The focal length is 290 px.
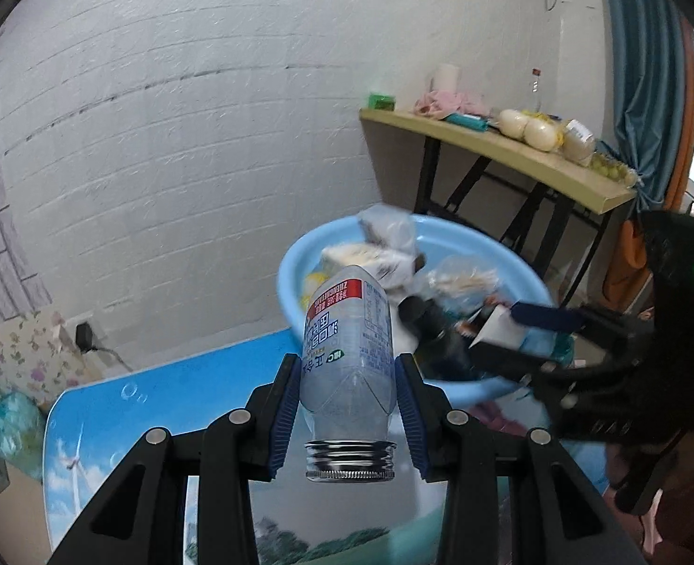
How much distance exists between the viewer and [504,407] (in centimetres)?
23.6

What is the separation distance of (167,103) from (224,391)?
535 millimetres

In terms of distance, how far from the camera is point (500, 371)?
13.9 cm

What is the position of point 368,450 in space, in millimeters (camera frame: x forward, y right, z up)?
(92, 8, -61)

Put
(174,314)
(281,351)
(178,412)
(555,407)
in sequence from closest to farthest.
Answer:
1. (555,407)
2. (178,412)
3. (281,351)
4. (174,314)

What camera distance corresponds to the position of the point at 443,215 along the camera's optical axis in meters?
0.707

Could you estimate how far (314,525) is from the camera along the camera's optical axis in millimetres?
152

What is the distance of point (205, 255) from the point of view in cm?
64.1

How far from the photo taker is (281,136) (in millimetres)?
577

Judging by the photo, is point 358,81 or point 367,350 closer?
point 367,350

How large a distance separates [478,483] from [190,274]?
0.729 metres

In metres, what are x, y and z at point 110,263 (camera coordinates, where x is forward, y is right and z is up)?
(0.502, -0.546, 0.047)

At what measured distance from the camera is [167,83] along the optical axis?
375 mm

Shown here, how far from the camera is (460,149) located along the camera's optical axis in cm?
70.8

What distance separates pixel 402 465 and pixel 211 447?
0.187 m

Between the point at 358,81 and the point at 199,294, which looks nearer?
the point at 358,81

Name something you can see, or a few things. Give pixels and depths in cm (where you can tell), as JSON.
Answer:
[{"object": "printed tabletop", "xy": [109, 424]}, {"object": "blue basin", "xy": [293, 274], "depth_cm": 23.7}]

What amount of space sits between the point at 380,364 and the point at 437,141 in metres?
0.700
